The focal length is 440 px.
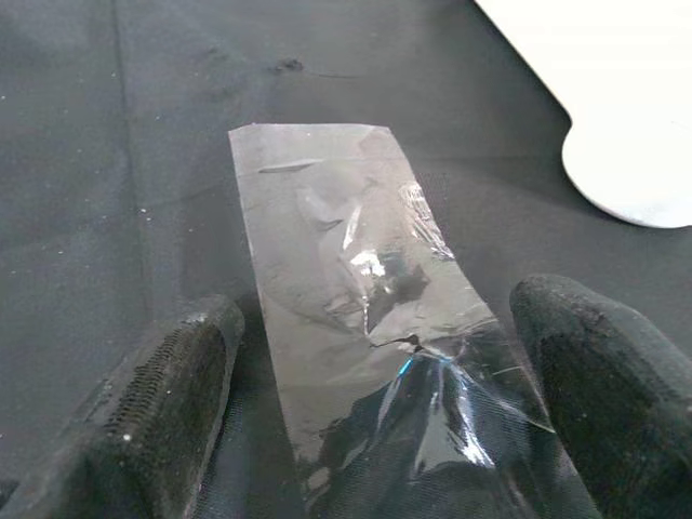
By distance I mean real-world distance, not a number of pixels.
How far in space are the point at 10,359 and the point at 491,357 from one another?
0.371 ft

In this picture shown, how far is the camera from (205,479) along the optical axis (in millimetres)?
89

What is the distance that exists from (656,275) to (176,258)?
0.486 ft

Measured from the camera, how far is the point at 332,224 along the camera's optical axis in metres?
0.124

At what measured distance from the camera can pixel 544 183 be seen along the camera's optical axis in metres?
0.158

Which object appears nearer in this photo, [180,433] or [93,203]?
[180,433]

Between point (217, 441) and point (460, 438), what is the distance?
0.050m

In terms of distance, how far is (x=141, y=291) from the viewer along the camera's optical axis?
0.118 m

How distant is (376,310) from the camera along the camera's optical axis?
0.347 ft

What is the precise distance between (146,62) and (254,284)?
12.1 cm

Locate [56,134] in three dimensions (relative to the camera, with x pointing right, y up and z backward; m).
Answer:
(-0.102, 0.044, -0.152)

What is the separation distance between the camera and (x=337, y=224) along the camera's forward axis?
124mm

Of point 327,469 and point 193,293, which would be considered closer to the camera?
point 327,469

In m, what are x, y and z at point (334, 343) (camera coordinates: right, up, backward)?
(-0.003, -0.019, -0.100)

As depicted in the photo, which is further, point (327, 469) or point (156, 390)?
point (327, 469)

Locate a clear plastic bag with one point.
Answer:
[346,281]

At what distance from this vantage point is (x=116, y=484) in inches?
2.27

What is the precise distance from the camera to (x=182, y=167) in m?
0.145
